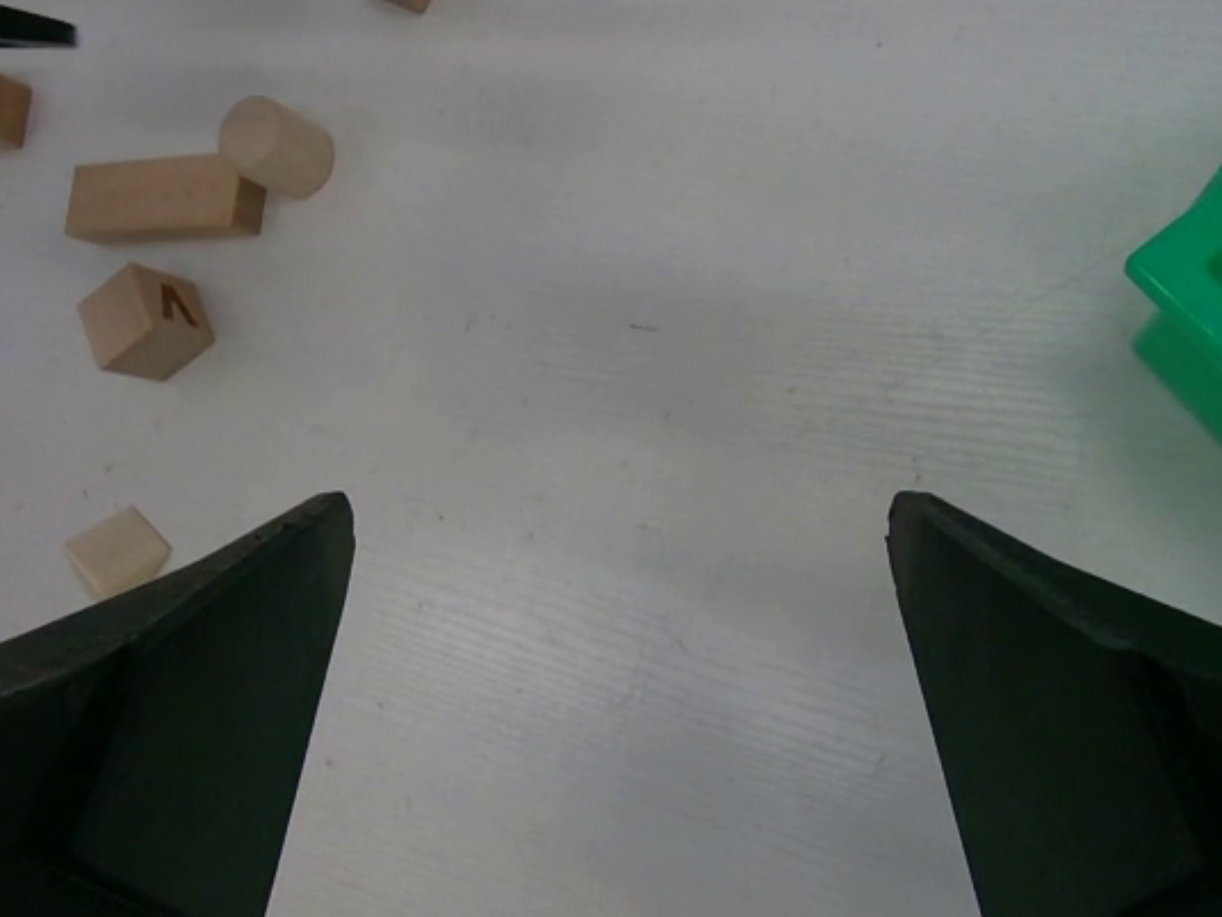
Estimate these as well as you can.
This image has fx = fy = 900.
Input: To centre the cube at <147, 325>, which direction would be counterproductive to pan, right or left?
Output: right
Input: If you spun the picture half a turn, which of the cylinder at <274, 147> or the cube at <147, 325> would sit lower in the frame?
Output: the cylinder
